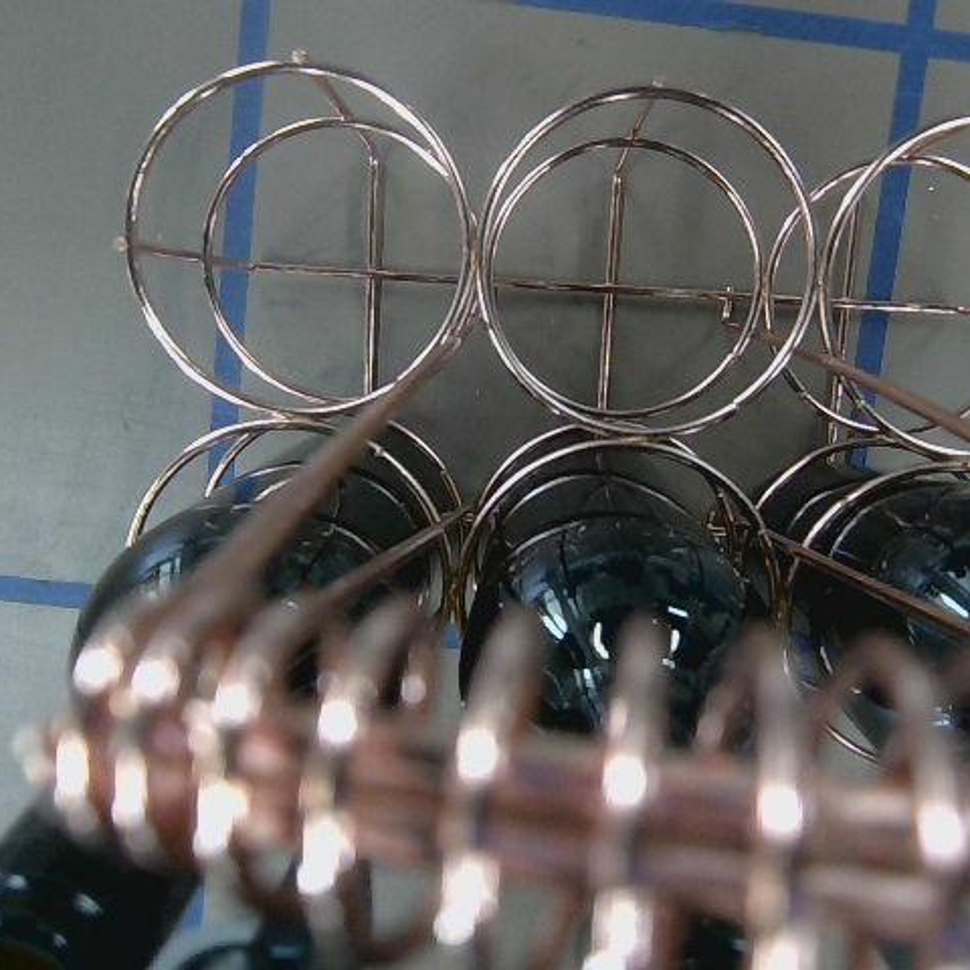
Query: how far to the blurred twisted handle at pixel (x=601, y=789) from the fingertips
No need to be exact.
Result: roughly 7 cm
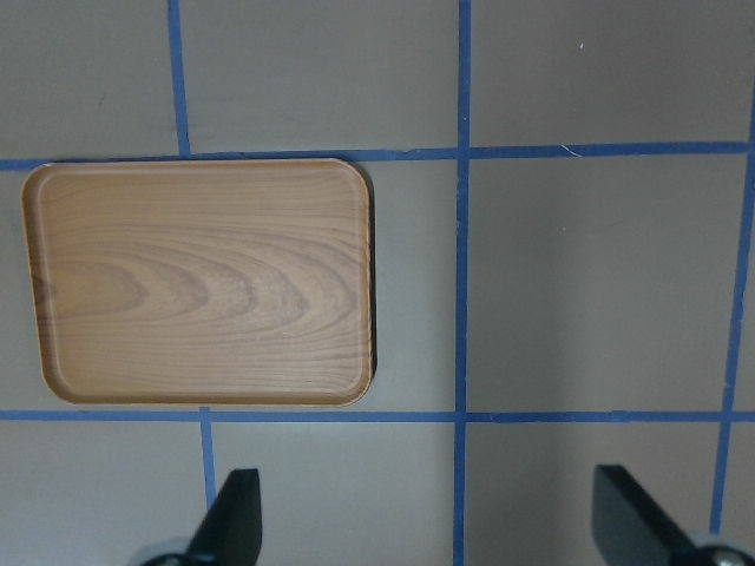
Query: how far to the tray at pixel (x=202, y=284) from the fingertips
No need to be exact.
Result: roughly 39 cm
